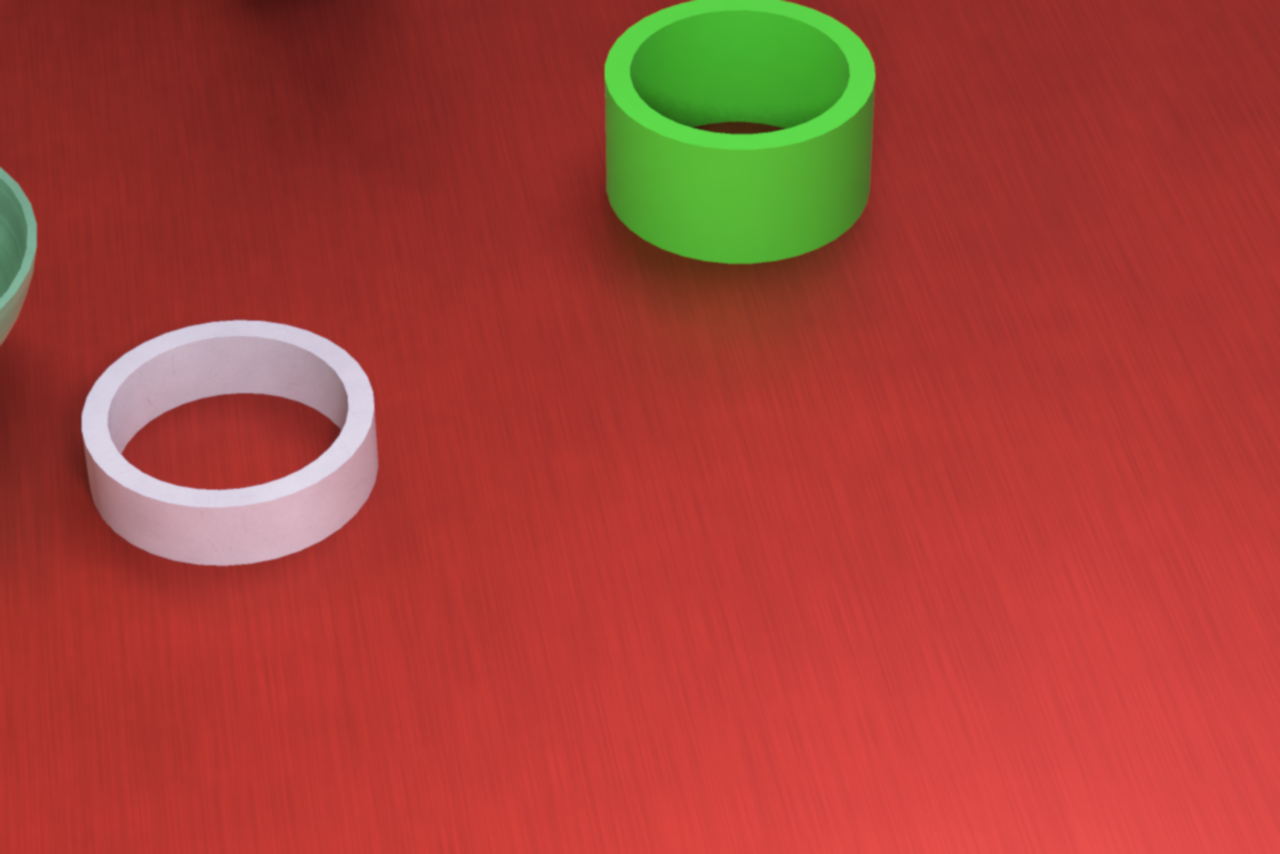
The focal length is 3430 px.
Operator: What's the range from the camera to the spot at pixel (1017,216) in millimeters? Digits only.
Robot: 1201
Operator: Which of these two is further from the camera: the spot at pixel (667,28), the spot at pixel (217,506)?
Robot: spot at pixel (667,28)
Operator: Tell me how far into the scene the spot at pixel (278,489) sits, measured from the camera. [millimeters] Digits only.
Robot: 1056
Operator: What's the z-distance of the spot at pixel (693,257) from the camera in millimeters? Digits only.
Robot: 1183
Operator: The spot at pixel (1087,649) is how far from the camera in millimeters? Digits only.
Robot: 1035
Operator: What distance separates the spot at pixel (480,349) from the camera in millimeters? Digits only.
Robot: 1146
